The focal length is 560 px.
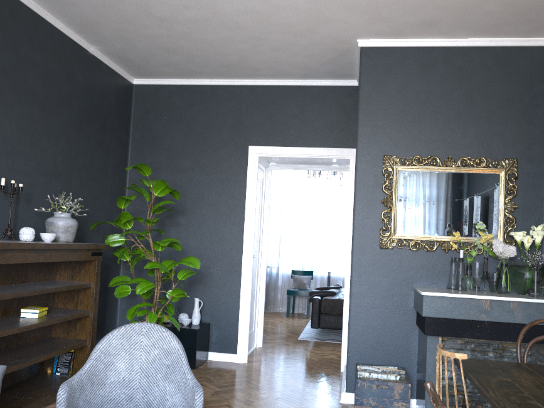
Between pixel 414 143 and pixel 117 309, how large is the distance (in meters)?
3.59

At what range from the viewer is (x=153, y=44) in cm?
508

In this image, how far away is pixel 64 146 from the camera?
4.82m

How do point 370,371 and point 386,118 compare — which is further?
point 386,118

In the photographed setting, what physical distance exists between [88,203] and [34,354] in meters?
1.73

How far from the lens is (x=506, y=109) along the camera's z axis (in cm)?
450

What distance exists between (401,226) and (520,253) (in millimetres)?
939

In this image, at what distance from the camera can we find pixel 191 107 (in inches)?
240

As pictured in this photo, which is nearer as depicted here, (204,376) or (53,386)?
(53,386)

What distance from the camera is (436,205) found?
450cm

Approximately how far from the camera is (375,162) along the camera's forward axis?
4.63 metres

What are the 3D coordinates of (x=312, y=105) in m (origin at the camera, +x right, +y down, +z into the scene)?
(0.42, -1.04, 5.90)

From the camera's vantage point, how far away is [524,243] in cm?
418

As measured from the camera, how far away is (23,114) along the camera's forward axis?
13.8 ft

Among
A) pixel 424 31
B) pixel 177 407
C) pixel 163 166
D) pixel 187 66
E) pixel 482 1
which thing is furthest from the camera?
pixel 163 166

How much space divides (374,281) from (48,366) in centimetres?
280

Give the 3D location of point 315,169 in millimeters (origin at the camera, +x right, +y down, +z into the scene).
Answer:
(527, -424, 6782)

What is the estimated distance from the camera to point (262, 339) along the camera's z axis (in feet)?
22.1

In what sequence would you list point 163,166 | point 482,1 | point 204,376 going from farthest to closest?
1. point 163,166
2. point 204,376
3. point 482,1

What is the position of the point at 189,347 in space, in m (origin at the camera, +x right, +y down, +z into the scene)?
(-0.80, 1.39, 5.36)

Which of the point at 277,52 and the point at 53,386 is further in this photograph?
the point at 277,52

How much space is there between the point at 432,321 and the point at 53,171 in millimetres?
3251

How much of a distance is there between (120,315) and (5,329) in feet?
8.35
